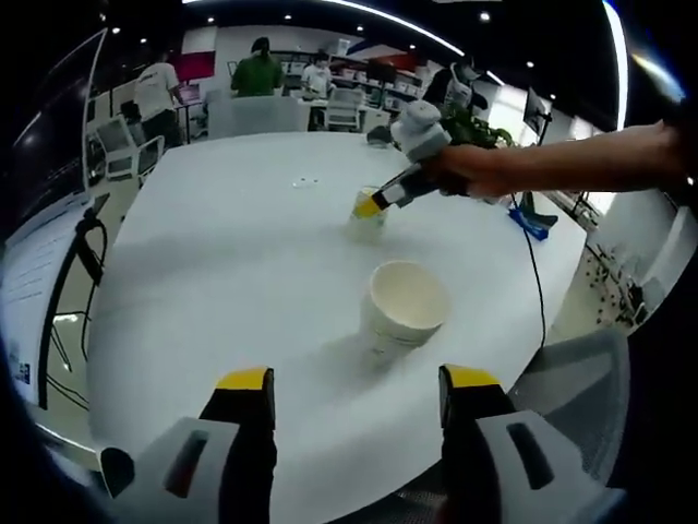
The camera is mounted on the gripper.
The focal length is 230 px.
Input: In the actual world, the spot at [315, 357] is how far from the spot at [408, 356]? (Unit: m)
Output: 0.12 m
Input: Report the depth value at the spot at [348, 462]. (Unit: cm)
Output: 17 cm
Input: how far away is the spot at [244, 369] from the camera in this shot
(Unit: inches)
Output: 9 in
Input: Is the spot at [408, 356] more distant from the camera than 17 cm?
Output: yep
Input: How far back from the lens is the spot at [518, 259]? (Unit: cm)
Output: 50 cm
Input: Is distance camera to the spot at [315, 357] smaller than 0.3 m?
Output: yep
